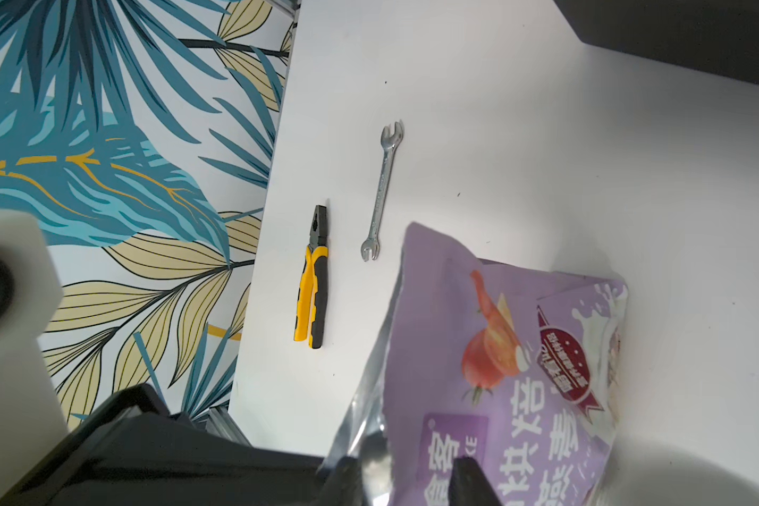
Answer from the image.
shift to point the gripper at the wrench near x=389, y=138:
2.0 centimetres left, then 3.0 centimetres up.
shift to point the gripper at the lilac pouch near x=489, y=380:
2.8 centimetres right, then 0.1 centimetres up.
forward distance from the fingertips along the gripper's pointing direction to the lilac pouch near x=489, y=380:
3.2 centimetres.
